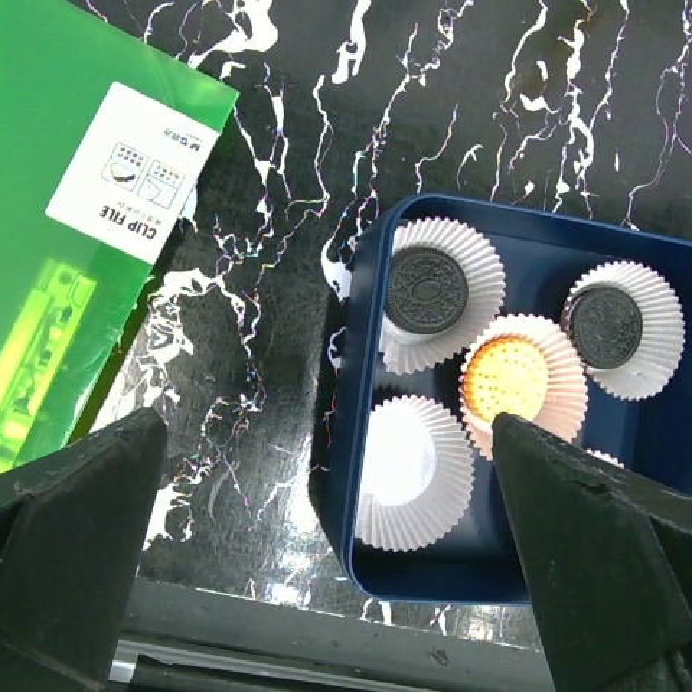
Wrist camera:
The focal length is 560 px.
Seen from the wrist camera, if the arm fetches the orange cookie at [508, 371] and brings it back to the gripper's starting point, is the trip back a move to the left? Yes.
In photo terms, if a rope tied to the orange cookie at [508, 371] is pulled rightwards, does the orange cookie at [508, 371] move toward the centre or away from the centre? Away from the centre.
